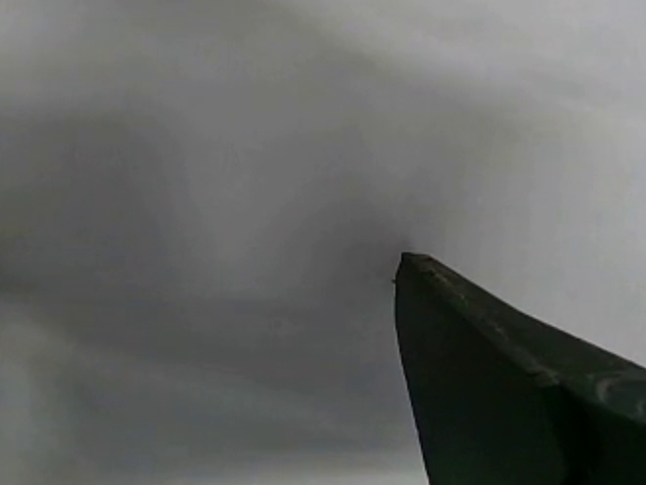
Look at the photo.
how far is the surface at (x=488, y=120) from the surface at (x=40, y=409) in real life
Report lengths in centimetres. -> 10.9 cm.
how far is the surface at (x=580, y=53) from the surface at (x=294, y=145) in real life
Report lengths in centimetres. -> 5.4 cm.
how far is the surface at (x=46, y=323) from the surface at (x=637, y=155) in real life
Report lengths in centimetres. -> 12.0 cm.
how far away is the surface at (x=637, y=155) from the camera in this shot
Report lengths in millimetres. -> 156 mm.
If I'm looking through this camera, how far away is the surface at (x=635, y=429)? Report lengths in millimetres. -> 72 mm.
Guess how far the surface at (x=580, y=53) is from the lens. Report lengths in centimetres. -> 14.5 cm.
